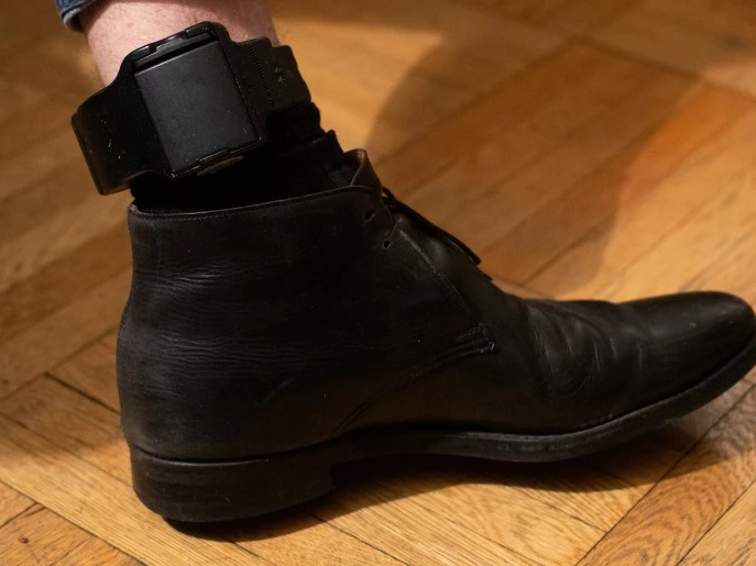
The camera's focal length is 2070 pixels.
depth of pixel (x=617, y=107) - 55.9 inches
the black leather boot depth - 39.0 inches
distance from pixel (x=617, y=107) to the black leather boot @ (x=380, y=352) - 18.9 inches
the black plastic device or pixel (x=711, y=231) farther away - pixel (x=711, y=231)
the boot shoelace distance from lens - 39.8 inches
nearest to cam (pixel (x=383, y=77)|pixel (x=247, y=102)) - pixel (x=247, y=102)
3D distance between the black plastic device @ (x=185, y=107) and the boot shoelace @ (x=427, y=224) - 6.0 inches
